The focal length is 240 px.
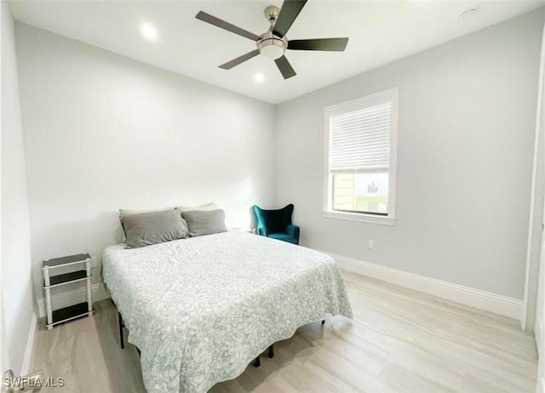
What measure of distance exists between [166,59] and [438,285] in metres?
4.16

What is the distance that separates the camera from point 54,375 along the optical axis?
1.62 metres

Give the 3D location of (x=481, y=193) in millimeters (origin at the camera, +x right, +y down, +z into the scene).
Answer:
(2116, -30, 2381)

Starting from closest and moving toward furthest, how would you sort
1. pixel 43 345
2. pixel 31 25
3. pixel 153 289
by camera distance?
pixel 153 289 → pixel 43 345 → pixel 31 25

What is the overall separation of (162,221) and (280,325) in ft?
5.96

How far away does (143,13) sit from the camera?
2.11 meters

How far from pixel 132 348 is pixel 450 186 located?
3408mm

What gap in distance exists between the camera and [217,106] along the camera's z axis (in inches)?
145

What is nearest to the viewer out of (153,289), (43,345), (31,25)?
(153,289)

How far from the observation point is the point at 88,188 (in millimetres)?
2588

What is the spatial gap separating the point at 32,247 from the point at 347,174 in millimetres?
3787

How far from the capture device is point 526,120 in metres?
2.13

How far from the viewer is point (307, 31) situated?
2.34m

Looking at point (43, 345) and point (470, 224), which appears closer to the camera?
point (43, 345)

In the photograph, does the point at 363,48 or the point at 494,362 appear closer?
the point at 494,362

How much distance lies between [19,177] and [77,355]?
4.92 feet

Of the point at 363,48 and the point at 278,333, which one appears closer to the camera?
the point at 278,333

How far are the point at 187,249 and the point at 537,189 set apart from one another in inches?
126

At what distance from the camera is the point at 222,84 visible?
3.60m

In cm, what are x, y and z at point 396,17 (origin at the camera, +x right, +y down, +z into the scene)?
(113, -163, 214)

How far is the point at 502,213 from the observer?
2.29m

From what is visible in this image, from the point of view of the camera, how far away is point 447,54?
8.29 feet

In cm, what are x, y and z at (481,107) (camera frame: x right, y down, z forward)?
(209, -89, 235)
